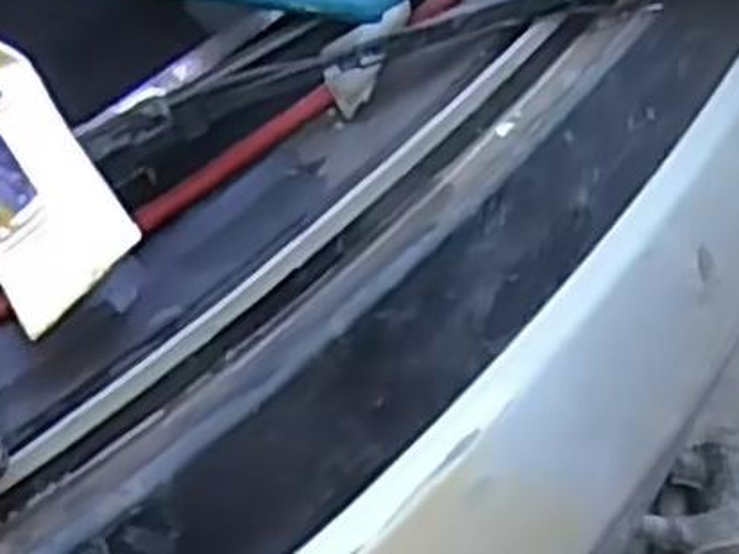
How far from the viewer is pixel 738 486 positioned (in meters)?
1.488

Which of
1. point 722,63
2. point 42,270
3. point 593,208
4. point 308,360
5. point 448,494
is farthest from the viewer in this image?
point 722,63

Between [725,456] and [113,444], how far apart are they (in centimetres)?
117.0

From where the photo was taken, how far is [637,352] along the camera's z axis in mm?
661

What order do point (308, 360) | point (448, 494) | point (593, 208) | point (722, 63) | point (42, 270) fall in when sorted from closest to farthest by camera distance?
point (42, 270)
point (308, 360)
point (448, 494)
point (593, 208)
point (722, 63)

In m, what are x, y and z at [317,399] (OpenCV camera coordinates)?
(-0.022, 0.053, 0.530)

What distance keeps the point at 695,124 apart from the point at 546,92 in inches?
5.15

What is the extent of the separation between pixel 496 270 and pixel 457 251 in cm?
3.2

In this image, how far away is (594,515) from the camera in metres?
0.664

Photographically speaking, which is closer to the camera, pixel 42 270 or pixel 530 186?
pixel 42 270

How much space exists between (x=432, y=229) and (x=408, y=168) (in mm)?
32

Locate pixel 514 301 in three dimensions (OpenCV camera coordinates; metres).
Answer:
(0.073, 0.012, 0.610)

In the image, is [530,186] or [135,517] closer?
[135,517]

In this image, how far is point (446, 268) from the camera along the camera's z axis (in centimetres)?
57.1

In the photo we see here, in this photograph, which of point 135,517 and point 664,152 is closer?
point 135,517

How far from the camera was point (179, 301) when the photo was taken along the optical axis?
1.711ft

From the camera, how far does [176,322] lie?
1.697ft

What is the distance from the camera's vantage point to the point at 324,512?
0.551m

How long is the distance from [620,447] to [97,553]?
304 mm

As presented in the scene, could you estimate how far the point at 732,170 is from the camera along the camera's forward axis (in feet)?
2.332

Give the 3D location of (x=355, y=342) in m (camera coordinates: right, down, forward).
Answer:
(-0.006, 0.029, 0.539)

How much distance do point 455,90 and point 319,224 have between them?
0.346 feet

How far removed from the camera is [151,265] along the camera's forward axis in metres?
0.530
